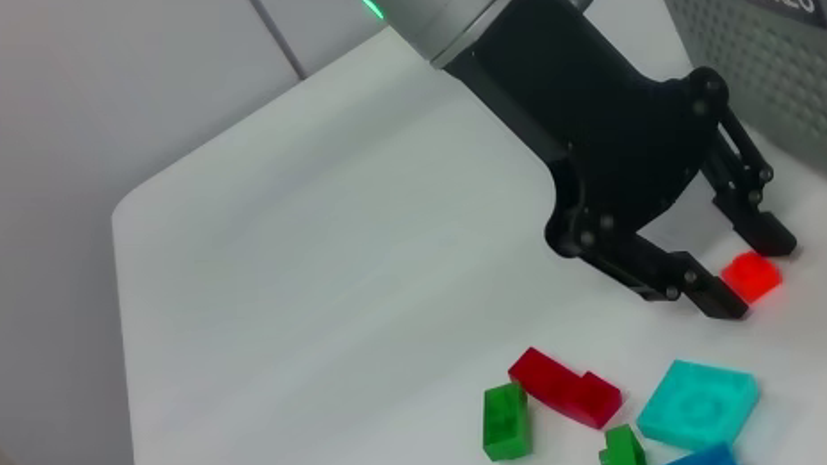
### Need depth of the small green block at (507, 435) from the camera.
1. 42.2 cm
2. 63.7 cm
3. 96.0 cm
1. 42.2 cm

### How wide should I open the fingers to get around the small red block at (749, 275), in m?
0.018 m.

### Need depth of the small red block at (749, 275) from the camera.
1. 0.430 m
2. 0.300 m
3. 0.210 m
1. 0.430 m

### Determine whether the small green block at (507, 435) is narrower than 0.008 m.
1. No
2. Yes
1. No

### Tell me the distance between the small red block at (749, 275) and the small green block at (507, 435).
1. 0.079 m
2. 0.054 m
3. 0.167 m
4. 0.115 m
4. 0.115 m

